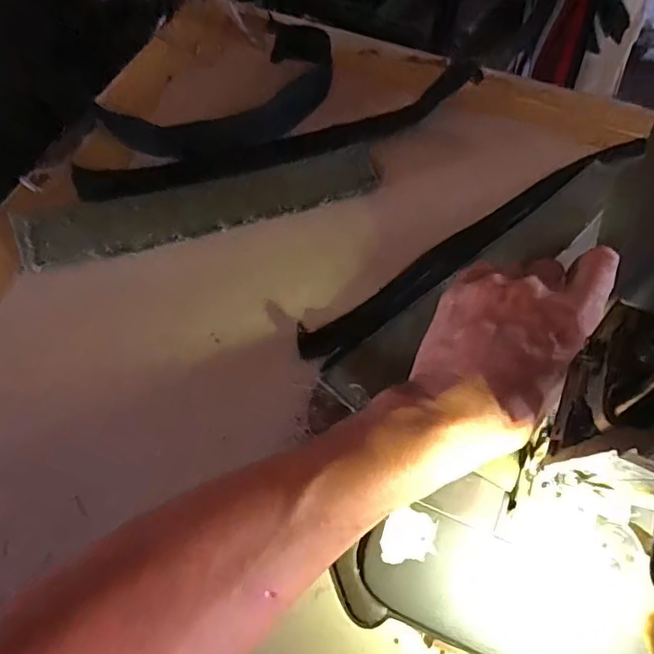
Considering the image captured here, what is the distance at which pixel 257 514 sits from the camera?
22.3cm

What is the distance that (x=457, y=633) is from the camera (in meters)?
0.25

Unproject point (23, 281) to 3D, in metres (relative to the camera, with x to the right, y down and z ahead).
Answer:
(-0.191, -0.029, 0.341)

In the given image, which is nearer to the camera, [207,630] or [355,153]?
[207,630]

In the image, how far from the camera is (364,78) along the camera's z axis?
0.44m

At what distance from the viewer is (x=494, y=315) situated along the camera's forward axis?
263 mm

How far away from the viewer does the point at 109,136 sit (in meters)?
0.40

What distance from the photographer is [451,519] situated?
0.890 ft

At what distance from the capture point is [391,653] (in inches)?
9.63

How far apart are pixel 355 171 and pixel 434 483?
218mm

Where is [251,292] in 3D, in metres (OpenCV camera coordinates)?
(-0.047, -0.021, 0.337)

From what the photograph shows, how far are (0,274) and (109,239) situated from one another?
7.1cm

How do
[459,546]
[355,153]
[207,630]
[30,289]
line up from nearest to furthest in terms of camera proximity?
[207,630] < [459,546] < [30,289] < [355,153]

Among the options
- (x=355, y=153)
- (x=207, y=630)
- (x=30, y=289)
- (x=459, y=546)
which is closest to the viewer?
(x=207, y=630)

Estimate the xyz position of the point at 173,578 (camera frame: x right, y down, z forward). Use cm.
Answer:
(-5.9, 9.6, 20.7)

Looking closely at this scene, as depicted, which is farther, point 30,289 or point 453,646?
point 30,289

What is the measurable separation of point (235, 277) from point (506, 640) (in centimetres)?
24.3

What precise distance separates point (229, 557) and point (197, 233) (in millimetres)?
214

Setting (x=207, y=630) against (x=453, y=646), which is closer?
(x=207, y=630)

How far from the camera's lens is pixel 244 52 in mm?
453

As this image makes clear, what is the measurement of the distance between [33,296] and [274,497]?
0.699ft

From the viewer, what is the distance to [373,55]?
0.44 metres

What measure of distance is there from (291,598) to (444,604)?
76 millimetres
